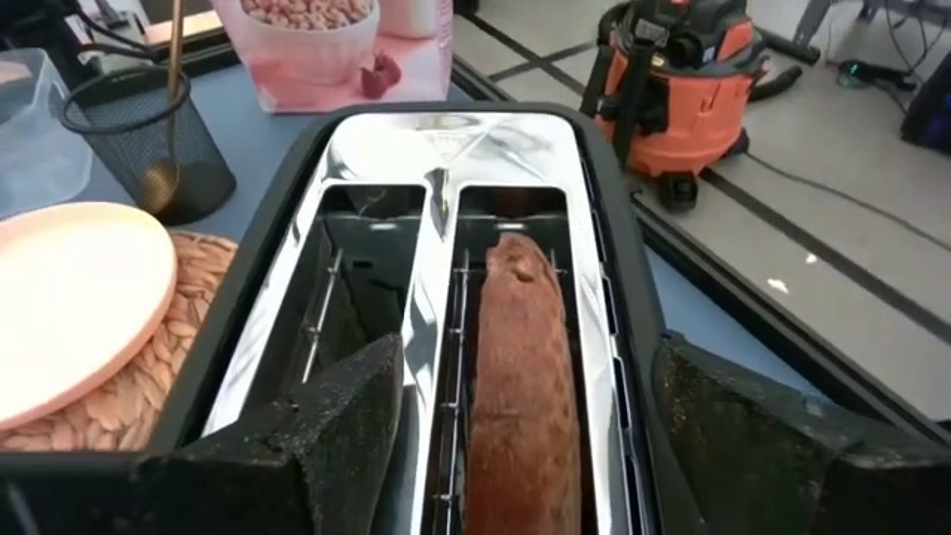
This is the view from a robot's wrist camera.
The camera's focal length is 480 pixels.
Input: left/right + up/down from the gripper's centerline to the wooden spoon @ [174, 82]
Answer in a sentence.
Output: The gripper is lined up with the wooden spoon @ [174, 82] once it moves 9.6 inches left and 2.5 inches up.
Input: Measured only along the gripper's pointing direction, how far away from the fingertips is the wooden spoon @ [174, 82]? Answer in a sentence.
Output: Moving straight along its axis, the tool tip reaches the level of the wooden spoon @ [174, 82] after 11.6 inches.
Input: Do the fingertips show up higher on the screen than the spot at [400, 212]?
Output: No.
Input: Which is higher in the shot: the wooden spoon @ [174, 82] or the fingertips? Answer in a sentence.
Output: The wooden spoon @ [174, 82] is higher in the shot.
